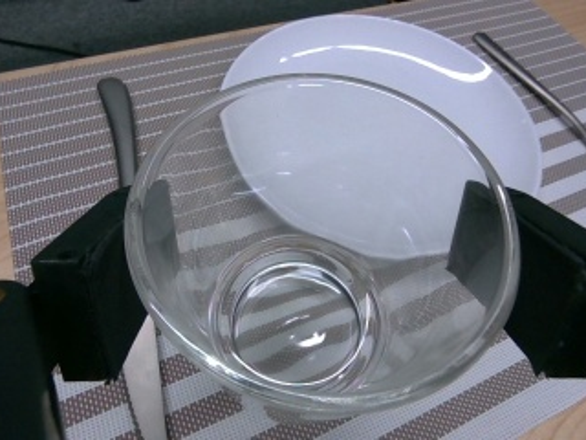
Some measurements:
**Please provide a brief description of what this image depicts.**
A clear glass vessel is positioned between two black gripper fingers above a table setting with a white plate and metal cutlery on a striped placemat.

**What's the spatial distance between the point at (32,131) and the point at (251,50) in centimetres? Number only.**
14.5

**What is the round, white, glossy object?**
A plate.

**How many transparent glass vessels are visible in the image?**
One.

